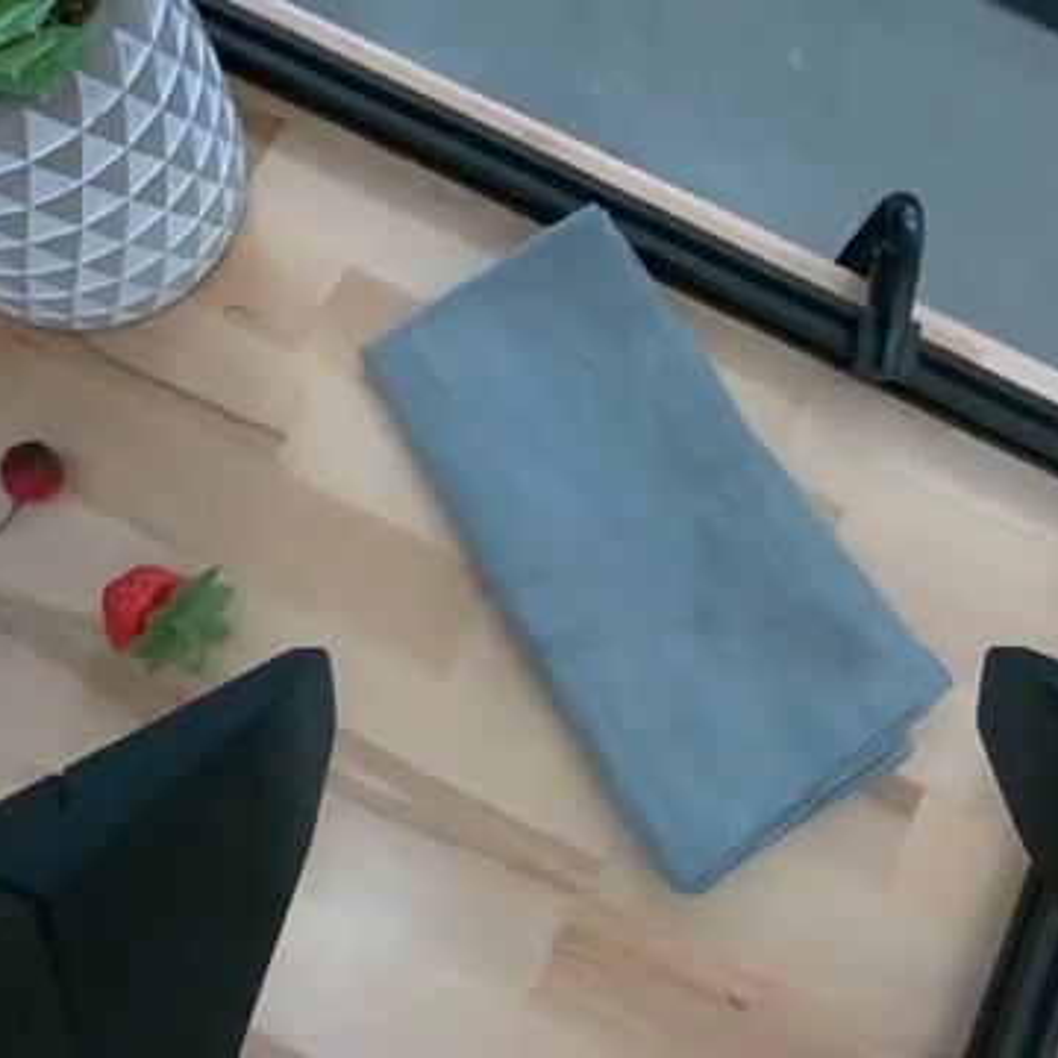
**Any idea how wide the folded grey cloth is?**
Width-wise, the folded grey cloth comes in at 121 millimetres.

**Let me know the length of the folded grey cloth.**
Physically, the folded grey cloth is about 236 millimetres in length.

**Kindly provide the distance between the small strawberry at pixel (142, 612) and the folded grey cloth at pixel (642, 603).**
The segment joining the small strawberry and the folded grey cloth has a length of 176 millimetres.

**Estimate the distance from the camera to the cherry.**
Judging by eye, the cherry is 345 millimetres from the camera.

